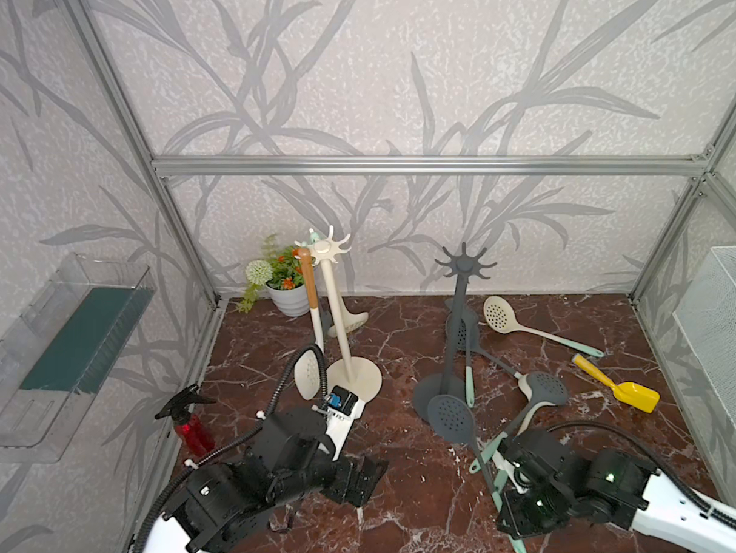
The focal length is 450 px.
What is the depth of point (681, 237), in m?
1.080
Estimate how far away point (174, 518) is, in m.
0.453
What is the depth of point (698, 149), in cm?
95.4
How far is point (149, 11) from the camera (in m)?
0.759
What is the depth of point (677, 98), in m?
0.876
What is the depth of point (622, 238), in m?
1.139
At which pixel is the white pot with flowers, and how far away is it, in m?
(276, 272), 1.078 m
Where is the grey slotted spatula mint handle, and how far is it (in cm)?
(465, 320), 111.4 cm
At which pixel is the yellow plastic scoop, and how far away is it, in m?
(634, 396), 1.013 m
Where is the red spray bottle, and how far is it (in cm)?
(191, 433), 88.3 cm
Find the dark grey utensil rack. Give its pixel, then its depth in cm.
(464, 264), 72.0 cm
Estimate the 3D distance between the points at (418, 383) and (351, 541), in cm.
37.0
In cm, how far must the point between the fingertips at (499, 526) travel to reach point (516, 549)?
4.8
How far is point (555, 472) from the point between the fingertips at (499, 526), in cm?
21.9
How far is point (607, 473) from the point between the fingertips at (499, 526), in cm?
27.1
